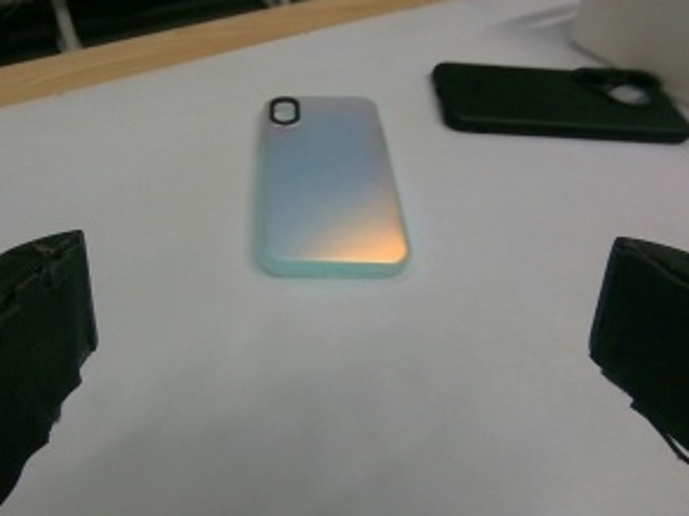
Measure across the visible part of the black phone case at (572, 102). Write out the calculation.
Physical size: about 16.4 cm
Endpoints: (435, 95), (676, 108)
Apparent size = sqrt((676 - 435)^2 + (108 - 95)^2) = 241 px
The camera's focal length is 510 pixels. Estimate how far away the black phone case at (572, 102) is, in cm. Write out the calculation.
Depth = focal length * physical size / apparent size = 510 * 16.4 / 241 = 34.7 cm
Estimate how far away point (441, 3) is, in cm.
47.4
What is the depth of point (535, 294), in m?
0.243
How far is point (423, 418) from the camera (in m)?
0.199
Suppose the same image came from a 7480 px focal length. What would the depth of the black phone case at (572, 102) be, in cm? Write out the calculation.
Depth = focal length * physical size / apparent size = 7480 * 16.4 / 241 = 509.0 cm
